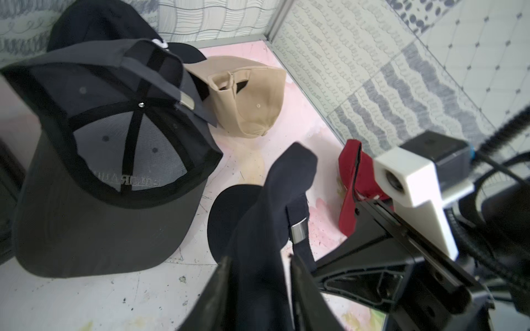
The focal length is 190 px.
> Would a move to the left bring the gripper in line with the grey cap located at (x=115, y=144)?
yes
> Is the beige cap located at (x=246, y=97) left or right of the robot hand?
left
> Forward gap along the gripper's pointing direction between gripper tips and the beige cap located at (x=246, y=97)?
369 millimeters
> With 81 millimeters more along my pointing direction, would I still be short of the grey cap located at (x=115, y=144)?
yes
